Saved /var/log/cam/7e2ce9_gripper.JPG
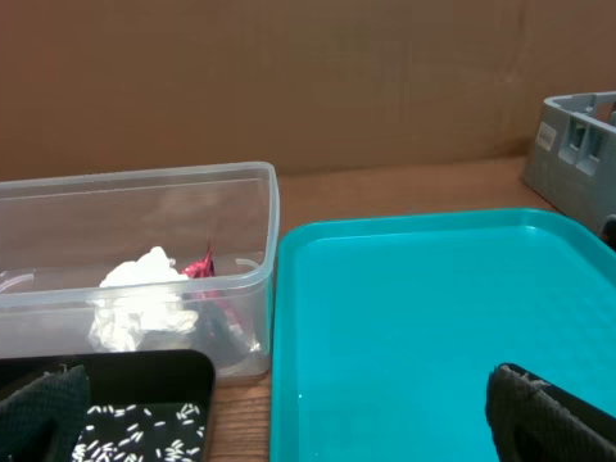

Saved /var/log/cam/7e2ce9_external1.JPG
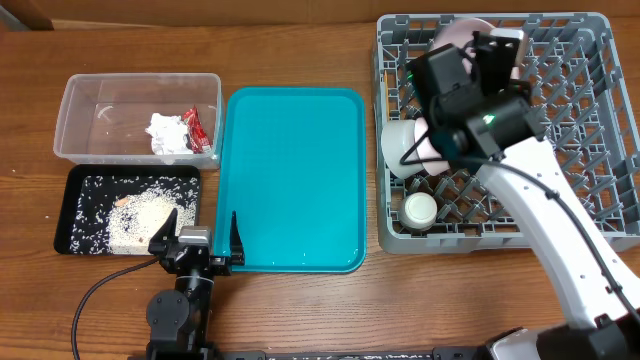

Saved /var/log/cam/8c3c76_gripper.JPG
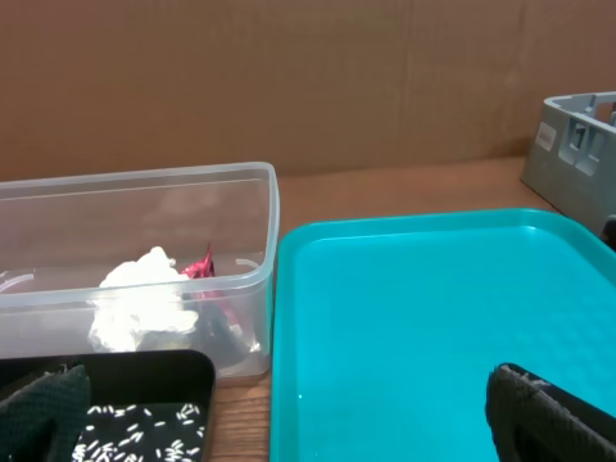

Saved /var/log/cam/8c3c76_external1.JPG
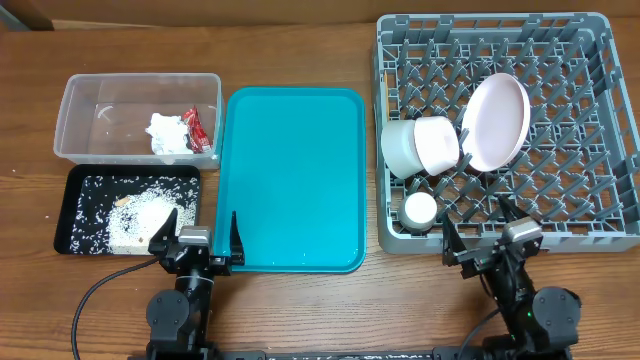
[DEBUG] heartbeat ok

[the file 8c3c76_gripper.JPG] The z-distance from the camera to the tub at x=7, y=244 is 16.4 in.
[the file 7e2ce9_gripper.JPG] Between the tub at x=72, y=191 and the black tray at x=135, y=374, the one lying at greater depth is the tub.
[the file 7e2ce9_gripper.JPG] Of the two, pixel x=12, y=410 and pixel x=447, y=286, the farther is pixel x=447, y=286.
